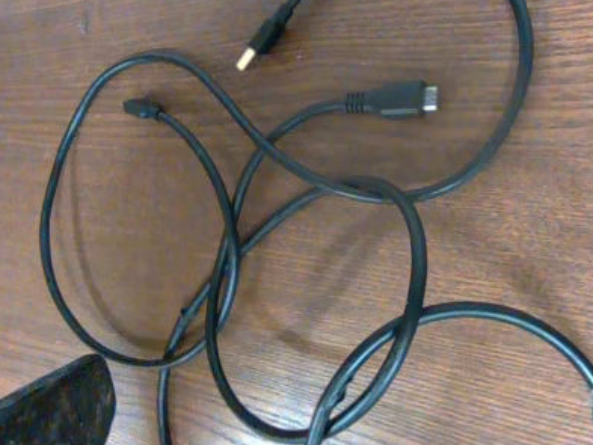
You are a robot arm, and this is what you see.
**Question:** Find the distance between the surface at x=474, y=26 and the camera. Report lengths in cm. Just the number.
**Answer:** 20.0

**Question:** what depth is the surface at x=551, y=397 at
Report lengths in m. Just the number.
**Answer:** 0.180

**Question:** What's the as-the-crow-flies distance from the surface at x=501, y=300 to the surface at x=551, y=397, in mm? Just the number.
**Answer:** 41

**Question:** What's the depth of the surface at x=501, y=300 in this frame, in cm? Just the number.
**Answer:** 19.2

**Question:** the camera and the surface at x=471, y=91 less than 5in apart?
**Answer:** No.

